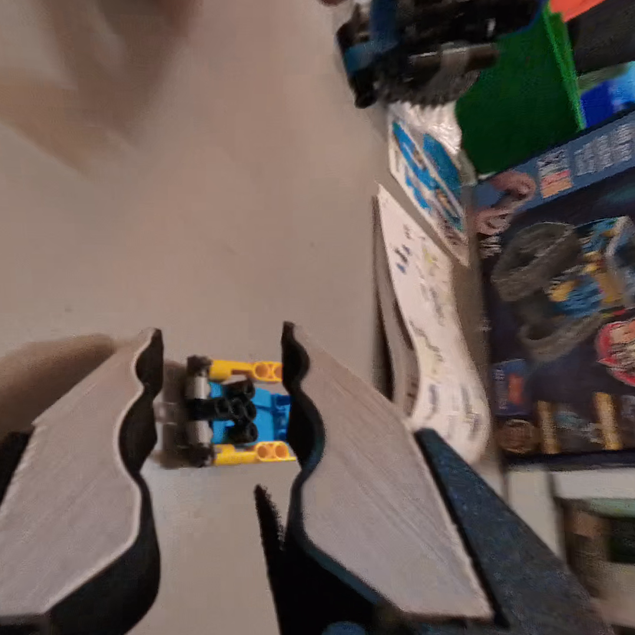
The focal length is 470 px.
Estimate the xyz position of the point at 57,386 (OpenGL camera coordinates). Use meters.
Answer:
(-0.078, -0.021, -0.127)

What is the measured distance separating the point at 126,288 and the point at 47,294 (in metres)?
0.03

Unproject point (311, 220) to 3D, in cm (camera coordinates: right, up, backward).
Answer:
(-0.9, 5.2, -28.1)

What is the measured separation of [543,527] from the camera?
0.55m

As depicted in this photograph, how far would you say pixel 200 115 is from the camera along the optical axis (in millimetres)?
217

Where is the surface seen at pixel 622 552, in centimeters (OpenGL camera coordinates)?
(188.3, -154.8, -333.2)

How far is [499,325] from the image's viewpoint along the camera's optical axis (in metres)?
0.53

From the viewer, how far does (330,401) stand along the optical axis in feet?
0.34

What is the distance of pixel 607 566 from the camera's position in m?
3.33

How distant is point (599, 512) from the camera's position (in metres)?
3.45

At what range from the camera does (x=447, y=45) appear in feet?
0.47

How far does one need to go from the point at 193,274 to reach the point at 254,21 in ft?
0.55

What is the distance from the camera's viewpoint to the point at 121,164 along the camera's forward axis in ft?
0.56

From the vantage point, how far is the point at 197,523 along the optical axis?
0.515 feet
